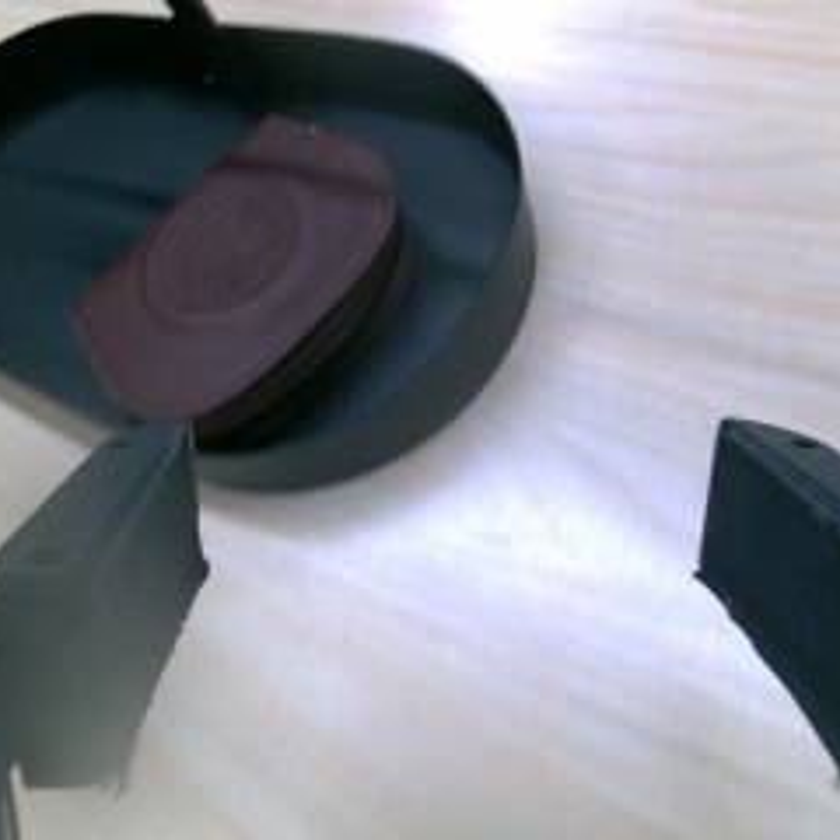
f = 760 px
How far should the jaws open to grab the brown leather coin pouch, in m? Roughly is fine. Reply in plain English.
Just about 0.10 meters.
